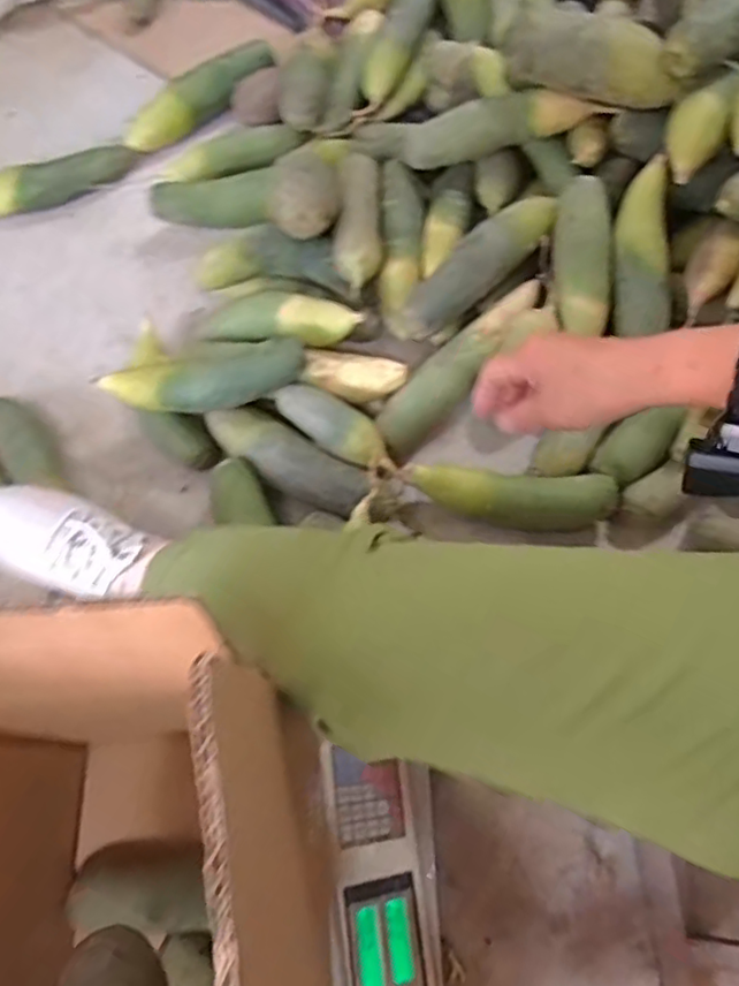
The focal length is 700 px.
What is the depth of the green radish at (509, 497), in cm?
73.5
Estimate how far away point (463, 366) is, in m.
0.739
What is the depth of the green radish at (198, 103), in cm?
99.8
